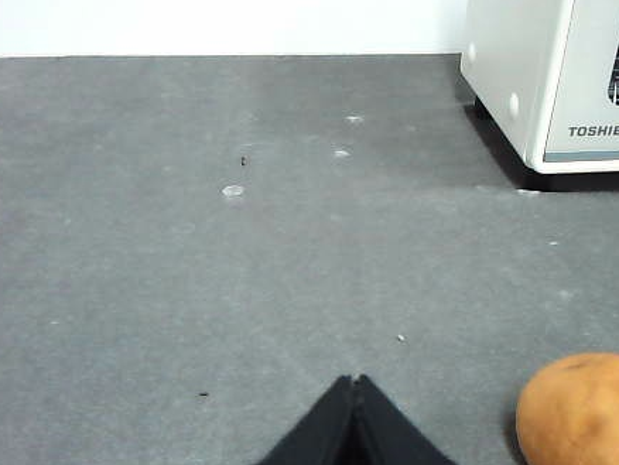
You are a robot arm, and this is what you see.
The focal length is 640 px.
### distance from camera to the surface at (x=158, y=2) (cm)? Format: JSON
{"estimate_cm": 73.2}

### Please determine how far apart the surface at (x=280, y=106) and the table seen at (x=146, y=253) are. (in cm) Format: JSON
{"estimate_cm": 26.0}

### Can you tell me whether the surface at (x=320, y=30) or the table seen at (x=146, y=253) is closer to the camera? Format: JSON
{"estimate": "table seen at (x=146, y=253)"}

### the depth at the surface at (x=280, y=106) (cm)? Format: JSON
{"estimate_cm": 60.6}

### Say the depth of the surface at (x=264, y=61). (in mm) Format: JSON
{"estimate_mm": 727}

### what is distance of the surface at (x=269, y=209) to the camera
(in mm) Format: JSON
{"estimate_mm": 437}

